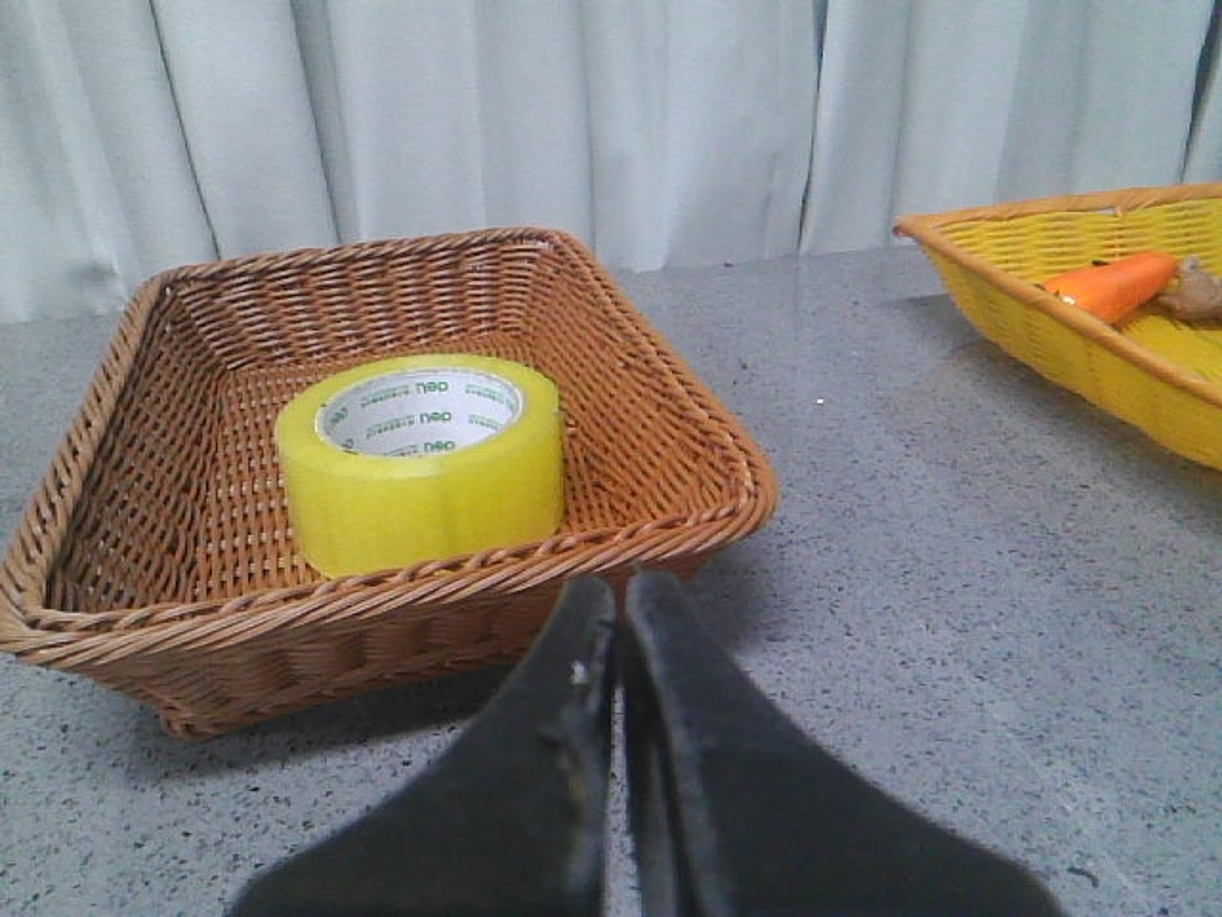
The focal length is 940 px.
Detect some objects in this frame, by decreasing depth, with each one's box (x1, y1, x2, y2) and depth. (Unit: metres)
- white curtain: [0, 0, 1222, 321], 0.592 m
- orange carrot: [1041, 252, 1178, 323], 0.536 m
- yellow basket: [895, 183, 1222, 468], 0.395 m
- brown wicker basket: [0, 229, 777, 737], 0.351 m
- yellow tape roll: [275, 353, 563, 577], 0.331 m

